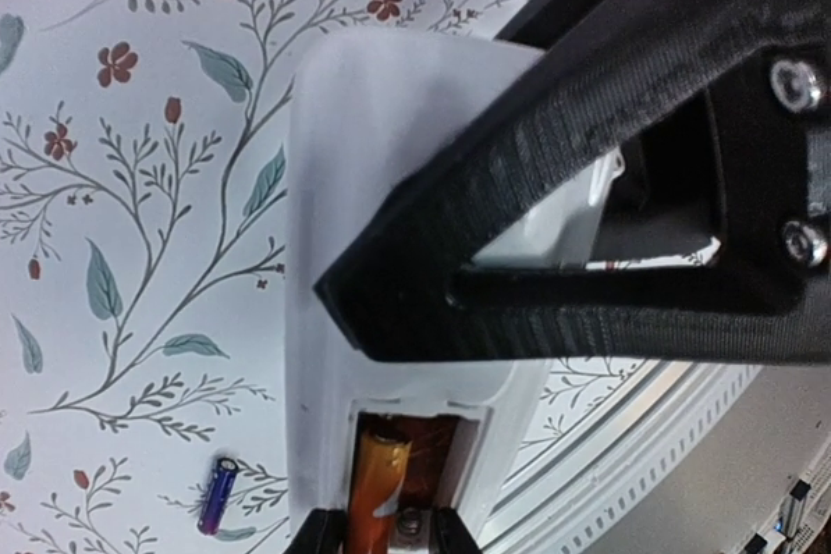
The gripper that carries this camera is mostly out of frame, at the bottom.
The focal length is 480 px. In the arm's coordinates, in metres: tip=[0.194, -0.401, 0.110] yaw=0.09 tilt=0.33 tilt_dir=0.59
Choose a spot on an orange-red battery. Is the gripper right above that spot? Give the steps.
Orange-red battery: at (383, 448)
Where the gripper would land: (383, 531)
Error right in the image ≈ -0.002 m
Error up in the image ≈ 0.026 m
Image right, in the arm's axes = (cos(yaw), sin(yaw)) = (cos(0.09), sin(0.09)) = (0.996, 0.090)
Image up, in the arm's axes = (-sin(yaw), cos(yaw)) = (-0.090, 0.996)
Move = error right · image right + error up · image up = -0.002 · (0.996, 0.090) + 0.026 · (-0.090, 0.996) = (-0.004, 0.026) m
New position = tip + move = (0.194, -0.401) + (-0.004, 0.026) = (0.190, -0.375) m
Distance to move = √((-0.004)² + 0.026²) = 0.026 m
Lined up (within 0.02 m)? 0.026 ≥ 0.02, so no
